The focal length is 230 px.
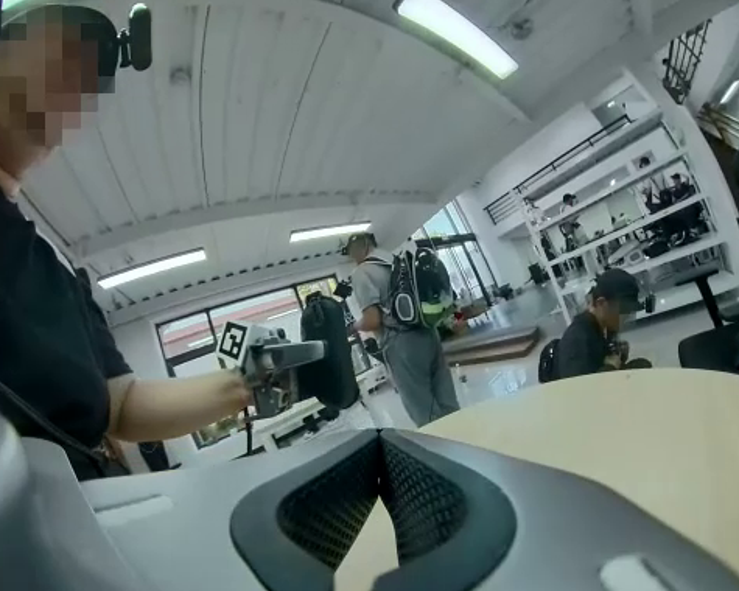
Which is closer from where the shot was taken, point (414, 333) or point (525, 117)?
point (414, 333)

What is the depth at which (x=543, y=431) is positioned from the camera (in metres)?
0.40

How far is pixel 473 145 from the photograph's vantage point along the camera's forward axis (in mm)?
2857

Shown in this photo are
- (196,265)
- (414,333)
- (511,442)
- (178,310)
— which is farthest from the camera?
(178,310)

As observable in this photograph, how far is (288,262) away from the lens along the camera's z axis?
4413 mm

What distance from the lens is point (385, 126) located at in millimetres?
2155

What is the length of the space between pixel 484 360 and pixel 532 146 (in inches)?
306.62

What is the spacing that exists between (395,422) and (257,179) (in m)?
3.18

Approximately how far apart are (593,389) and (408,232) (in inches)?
174.00

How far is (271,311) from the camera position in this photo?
4.32 metres

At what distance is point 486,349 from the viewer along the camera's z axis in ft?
11.52

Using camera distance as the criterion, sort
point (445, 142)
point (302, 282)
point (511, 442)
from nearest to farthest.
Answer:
point (511, 442) < point (445, 142) < point (302, 282)

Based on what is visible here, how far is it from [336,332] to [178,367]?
4.60 meters

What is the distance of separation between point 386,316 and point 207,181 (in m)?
2.09

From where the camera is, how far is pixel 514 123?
251.5 cm

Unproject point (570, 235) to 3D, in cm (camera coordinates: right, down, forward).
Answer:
(326.0, -104.7, 310.6)

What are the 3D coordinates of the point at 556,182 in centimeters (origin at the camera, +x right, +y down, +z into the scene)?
(216.7, -137.6, 220.3)

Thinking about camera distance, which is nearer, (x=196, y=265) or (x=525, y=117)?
(x=525, y=117)

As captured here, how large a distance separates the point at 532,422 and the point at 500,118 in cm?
346.9

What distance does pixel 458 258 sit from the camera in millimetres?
5768

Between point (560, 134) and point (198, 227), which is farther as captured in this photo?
point (560, 134)

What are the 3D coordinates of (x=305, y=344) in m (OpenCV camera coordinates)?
(-0.080, 0.061, 0.285)

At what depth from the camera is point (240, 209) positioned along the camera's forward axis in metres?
2.35
